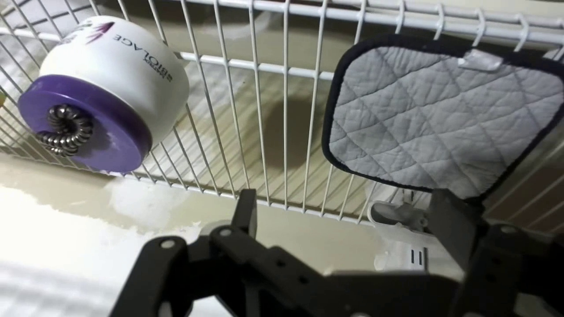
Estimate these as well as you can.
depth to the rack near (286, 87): 27.0 centimetres
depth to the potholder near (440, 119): 25.4 centimetres
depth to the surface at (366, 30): 22.5 centimetres
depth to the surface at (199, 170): 43.2 centimetres
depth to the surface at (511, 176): 30.6 centimetres
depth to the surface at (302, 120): 30.9 centimetres
